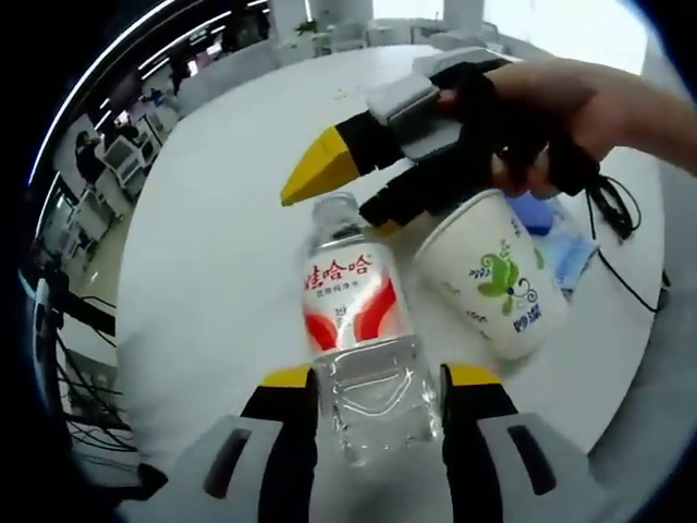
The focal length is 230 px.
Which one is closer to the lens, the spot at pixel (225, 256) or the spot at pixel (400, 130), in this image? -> spot at pixel (400, 130)
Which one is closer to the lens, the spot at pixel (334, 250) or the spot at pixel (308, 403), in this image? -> spot at pixel (308, 403)
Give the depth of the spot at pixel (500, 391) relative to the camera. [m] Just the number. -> 0.07
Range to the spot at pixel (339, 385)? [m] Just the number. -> 0.09
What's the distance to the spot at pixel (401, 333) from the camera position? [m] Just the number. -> 0.09
